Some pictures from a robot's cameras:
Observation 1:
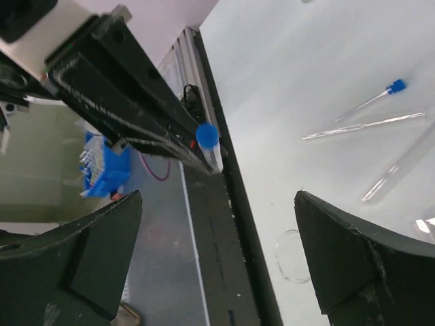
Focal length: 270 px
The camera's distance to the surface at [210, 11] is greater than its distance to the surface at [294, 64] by 26.5 centimeters.
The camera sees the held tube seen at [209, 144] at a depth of 15.9 centimeters.
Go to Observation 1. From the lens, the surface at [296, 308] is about 35.7 centimeters away.
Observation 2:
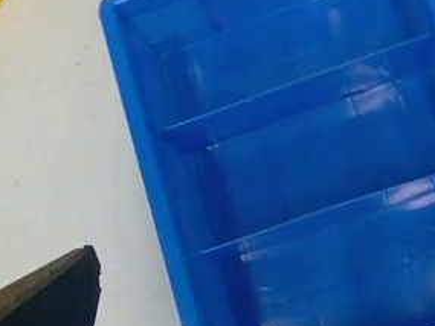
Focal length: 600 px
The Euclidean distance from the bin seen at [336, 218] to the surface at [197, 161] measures 10.5 centimeters.
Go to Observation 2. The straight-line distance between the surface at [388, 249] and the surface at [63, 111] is 26.6 centimeters.
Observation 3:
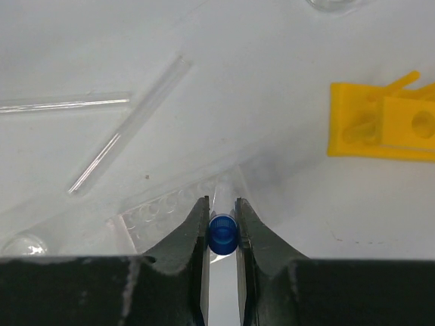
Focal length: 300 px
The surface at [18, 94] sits 30.1 centimeters from the camera.
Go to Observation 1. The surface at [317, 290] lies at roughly 11.6 centimeters from the camera.
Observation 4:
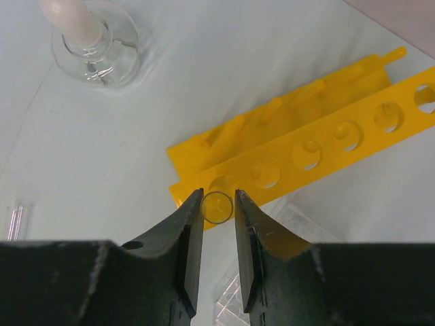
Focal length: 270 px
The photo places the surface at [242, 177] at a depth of 18.7 centimeters.
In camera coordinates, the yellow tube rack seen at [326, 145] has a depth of 18.7 centimeters.
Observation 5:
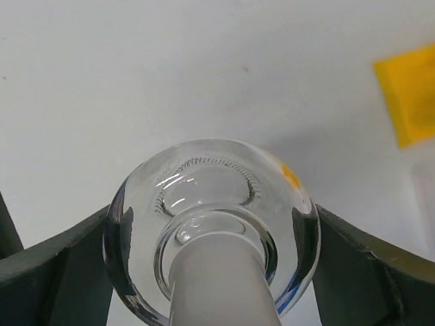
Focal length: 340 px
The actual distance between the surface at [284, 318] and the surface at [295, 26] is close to 25.6 centimeters.
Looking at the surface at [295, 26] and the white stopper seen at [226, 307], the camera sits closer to the white stopper seen at [226, 307].
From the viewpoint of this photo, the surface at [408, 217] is 29.0 centimeters away.
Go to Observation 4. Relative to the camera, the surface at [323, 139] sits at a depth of 18.7 centimeters.
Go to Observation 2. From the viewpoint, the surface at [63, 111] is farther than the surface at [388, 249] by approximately 9.5 centimeters.
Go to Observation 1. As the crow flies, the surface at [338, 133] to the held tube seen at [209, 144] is 25.5 centimeters.
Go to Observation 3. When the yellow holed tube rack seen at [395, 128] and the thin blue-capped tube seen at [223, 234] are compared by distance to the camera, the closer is the thin blue-capped tube.
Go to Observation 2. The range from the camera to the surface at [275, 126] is 42.0 centimeters.
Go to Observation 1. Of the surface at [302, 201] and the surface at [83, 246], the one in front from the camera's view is the surface at [83, 246].
